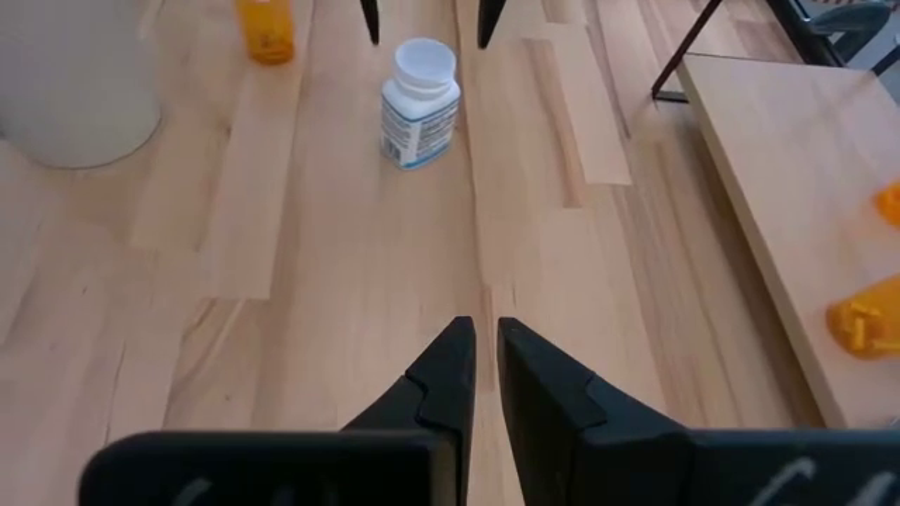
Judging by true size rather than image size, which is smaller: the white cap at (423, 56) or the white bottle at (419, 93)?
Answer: the white cap
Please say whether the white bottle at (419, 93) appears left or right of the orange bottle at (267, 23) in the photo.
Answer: right
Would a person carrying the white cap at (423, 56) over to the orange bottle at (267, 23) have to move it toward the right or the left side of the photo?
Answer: left
